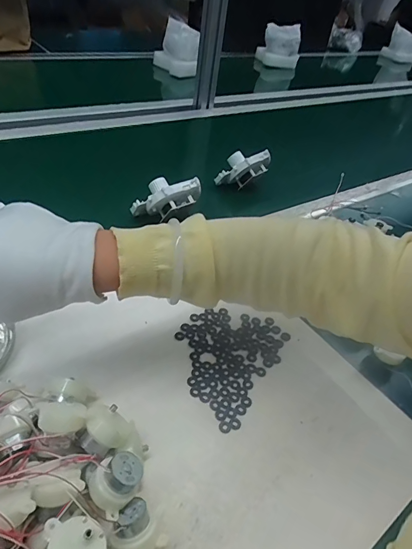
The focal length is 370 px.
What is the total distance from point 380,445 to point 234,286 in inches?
8.10

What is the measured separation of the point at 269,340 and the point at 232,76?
4.081ft

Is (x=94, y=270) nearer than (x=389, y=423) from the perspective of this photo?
Yes

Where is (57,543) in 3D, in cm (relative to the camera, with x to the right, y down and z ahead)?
(-8.4, 15.3, 21.2)

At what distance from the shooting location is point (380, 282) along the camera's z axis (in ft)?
0.909

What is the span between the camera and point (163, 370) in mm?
373

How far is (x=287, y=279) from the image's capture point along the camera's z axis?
1.010 feet

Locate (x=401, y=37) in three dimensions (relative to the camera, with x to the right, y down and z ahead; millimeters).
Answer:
(757, -918, 1442)

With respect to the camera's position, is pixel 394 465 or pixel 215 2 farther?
pixel 215 2

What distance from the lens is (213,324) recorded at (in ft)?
1.387

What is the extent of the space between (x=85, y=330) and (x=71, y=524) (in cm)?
20.6

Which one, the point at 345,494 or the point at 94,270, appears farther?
the point at 345,494

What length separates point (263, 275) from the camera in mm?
307

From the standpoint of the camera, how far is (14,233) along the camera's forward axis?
0.906ft

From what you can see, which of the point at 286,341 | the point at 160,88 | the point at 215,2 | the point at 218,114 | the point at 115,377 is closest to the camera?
the point at 115,377

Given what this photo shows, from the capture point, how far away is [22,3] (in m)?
0.969

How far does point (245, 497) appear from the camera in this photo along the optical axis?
11.70 inches

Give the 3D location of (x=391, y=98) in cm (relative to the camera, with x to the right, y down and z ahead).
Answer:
(71.9, -68.2, 144.2)

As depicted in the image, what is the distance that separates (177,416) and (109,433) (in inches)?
3.30

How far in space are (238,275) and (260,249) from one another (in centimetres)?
2.7

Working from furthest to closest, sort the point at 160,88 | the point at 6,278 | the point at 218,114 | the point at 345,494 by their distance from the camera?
1. the point at 160,88
2. the point at 218,114
3. the point at 345,494
4. the point at 6,278

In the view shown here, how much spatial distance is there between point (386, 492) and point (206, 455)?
0.504ft

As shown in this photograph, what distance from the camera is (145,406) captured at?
0.343m
